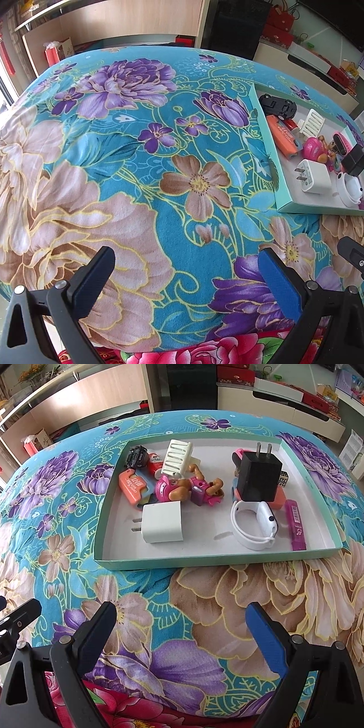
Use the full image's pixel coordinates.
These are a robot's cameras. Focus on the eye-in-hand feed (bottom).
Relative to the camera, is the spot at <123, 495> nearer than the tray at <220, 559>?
No.
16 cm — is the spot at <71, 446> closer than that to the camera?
No.
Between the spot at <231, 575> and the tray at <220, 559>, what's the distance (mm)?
Approx. 28 mm.
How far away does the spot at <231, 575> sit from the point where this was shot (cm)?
Approx. 17.1 cm.
